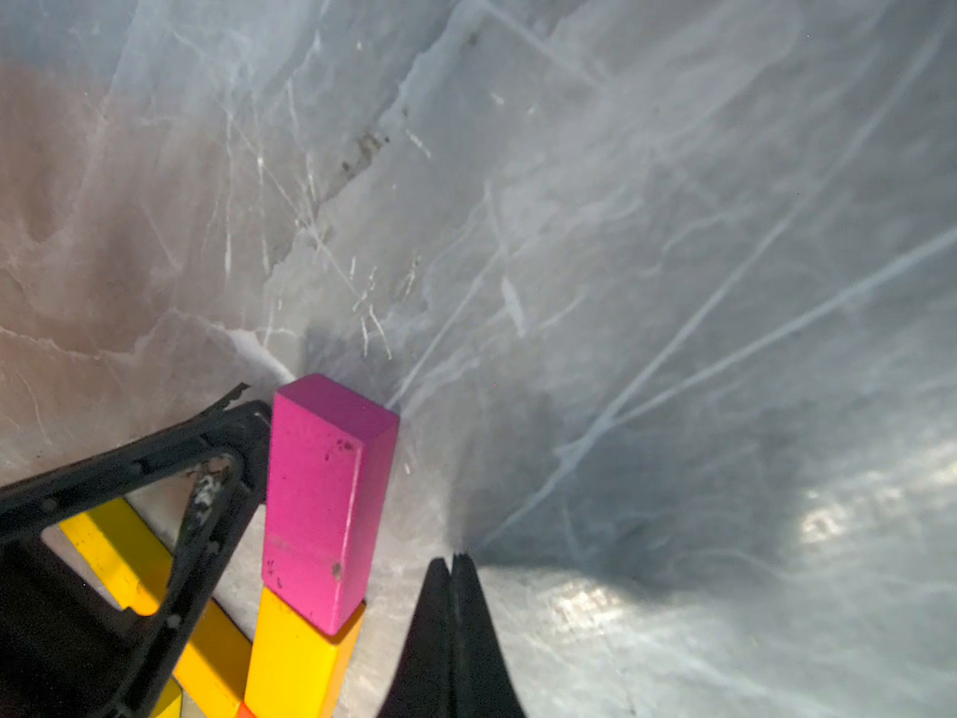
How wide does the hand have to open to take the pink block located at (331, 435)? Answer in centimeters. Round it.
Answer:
about 3 centimeters
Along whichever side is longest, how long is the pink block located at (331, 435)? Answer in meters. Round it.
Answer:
about 0.06 meters
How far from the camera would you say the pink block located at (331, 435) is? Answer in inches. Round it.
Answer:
about 4 inches
